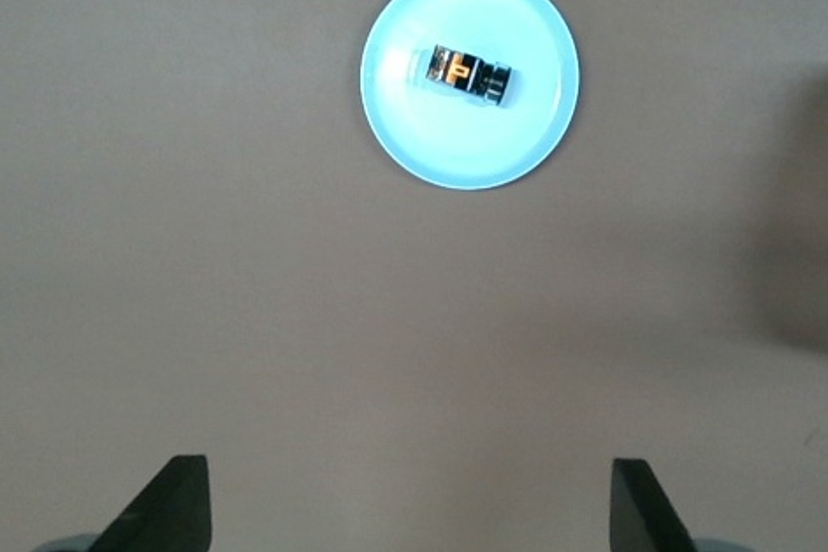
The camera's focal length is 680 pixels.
pre-approach fingertip alignment for the orange switch @ (x=470, y=72): Right by 0.9 in / up by 6.4 in
forward gap from the fingertips along the gripper's axis to the orange switch @ (x=470, y=72): 16.2 in
